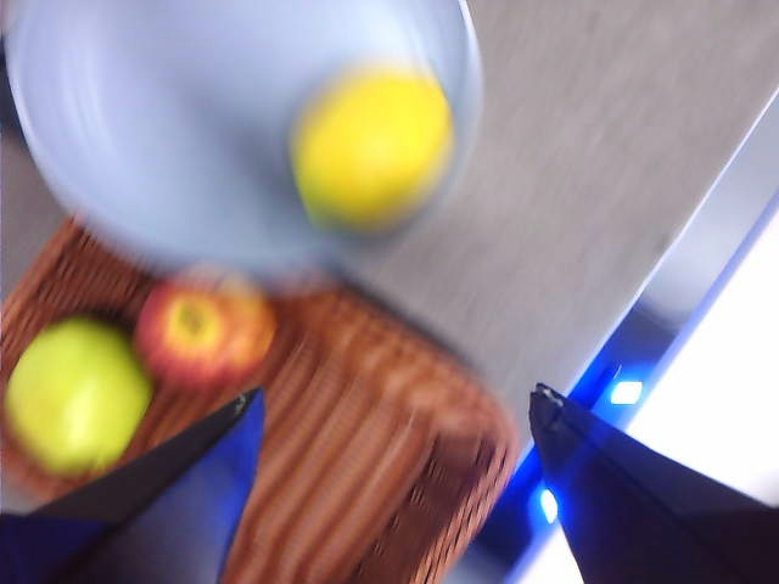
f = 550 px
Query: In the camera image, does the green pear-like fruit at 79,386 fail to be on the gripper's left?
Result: No
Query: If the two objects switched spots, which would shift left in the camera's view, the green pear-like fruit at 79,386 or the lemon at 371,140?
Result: The lemon
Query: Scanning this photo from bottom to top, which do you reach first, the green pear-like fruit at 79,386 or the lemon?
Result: The green pear-like fruit
